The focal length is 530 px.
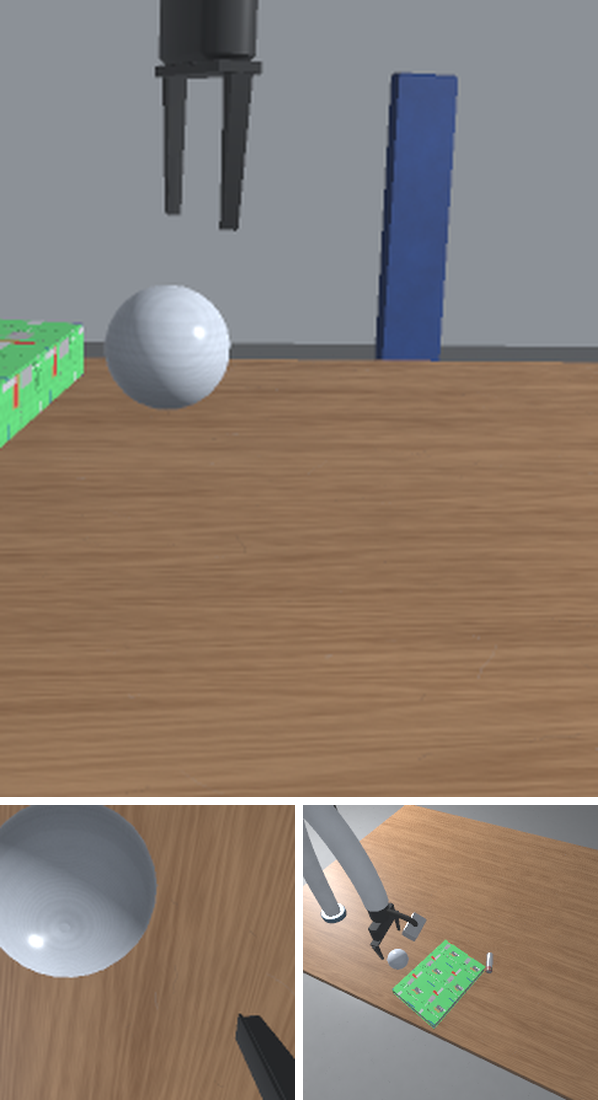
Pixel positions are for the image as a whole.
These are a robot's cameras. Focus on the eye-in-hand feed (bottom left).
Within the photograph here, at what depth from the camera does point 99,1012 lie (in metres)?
0.265

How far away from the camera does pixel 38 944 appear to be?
17.0 centimetres

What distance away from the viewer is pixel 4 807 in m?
0.209

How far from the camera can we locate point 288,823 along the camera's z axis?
9.01 inches

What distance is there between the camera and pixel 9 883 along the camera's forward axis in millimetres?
164
